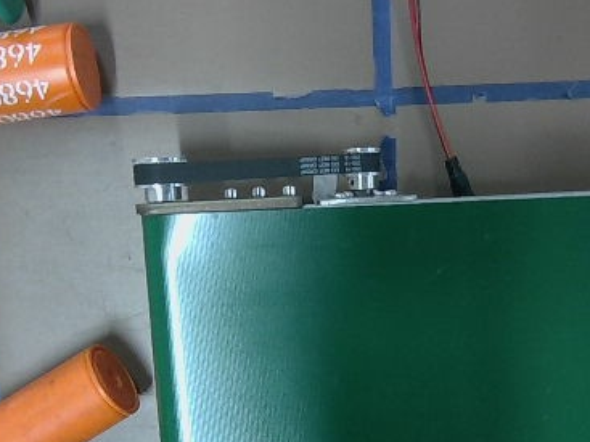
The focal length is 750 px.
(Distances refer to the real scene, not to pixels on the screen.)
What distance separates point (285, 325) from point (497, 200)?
12.0 cm

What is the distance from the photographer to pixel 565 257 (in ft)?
1.186

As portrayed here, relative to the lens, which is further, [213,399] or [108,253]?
[108,253]

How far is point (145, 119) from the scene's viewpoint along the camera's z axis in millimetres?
431

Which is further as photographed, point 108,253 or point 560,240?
point 108,253

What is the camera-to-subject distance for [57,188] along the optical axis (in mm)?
436

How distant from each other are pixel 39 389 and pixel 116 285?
0.073 meters

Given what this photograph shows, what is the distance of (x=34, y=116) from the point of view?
0.405 m

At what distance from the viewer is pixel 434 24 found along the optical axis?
42.1cm

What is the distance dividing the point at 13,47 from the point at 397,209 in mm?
210

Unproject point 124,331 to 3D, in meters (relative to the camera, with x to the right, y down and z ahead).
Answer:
(-0.101, 0.066, 0.441)

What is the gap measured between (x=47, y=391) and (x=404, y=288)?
7.98 inches

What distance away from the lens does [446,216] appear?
0.359m

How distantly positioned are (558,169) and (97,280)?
10.79 inches

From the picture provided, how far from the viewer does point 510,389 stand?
36.7 cm

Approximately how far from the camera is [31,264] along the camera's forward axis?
0.440 m

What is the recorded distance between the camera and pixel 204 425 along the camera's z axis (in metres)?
0.371

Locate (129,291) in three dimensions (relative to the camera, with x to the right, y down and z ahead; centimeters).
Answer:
(-9.7, 4.2, 43.9)

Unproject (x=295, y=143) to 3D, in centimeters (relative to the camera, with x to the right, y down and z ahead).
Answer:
(0.0, -4.3, 42.8)

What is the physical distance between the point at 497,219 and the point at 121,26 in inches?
9.12
